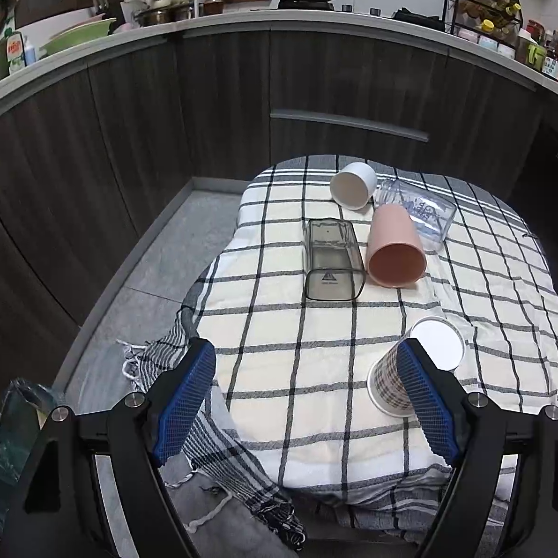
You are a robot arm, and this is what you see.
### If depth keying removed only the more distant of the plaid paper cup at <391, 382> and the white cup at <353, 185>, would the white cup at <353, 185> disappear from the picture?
yes

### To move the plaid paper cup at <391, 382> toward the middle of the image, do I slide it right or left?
left

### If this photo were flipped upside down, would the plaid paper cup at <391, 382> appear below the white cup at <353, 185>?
no

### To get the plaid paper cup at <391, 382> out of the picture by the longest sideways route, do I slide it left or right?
left

